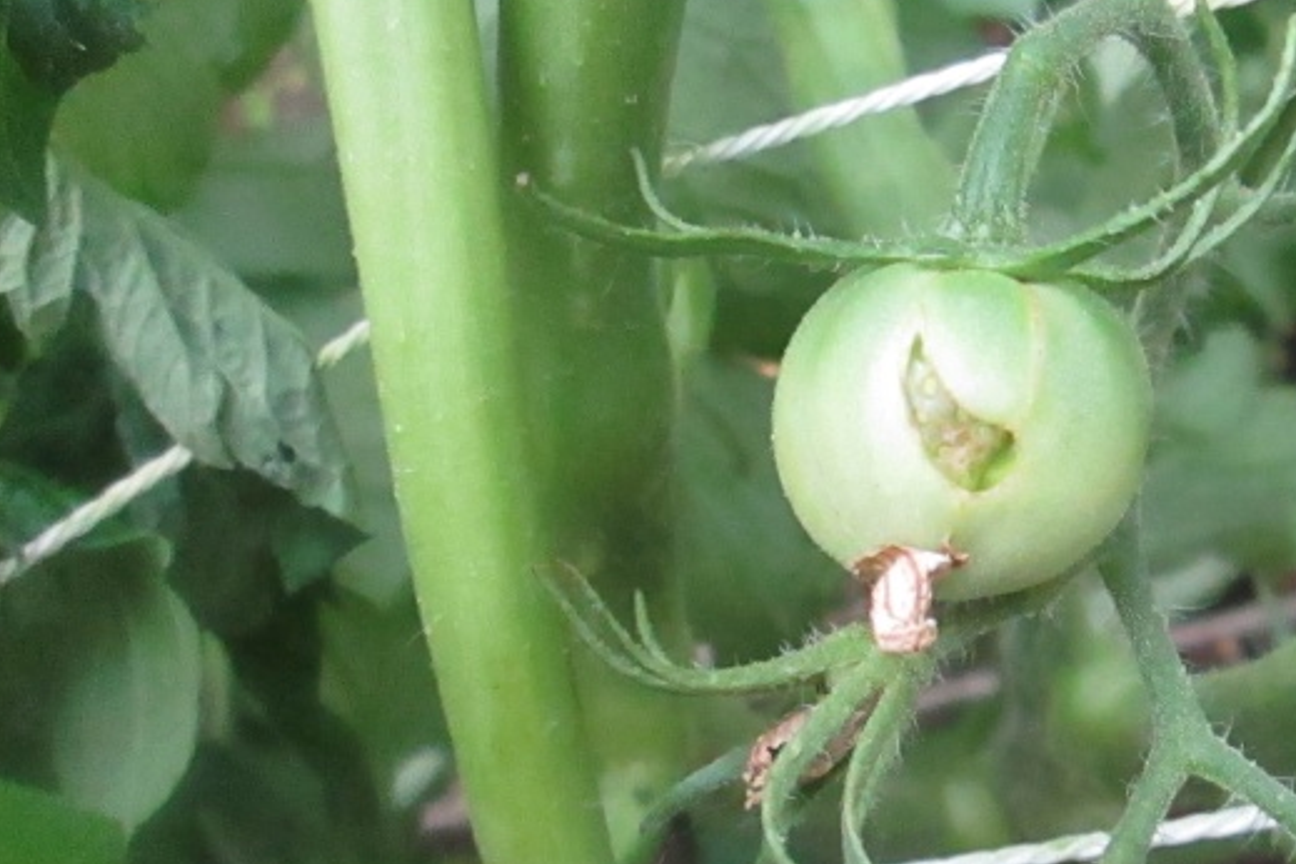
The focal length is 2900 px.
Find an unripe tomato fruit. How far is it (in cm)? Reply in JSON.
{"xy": [962, 420], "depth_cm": 22.8}
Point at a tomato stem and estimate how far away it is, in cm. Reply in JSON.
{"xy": [1199, 747], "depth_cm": 25.7}
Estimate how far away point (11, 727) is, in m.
0.320
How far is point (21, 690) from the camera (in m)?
0.321
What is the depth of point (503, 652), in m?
0.277
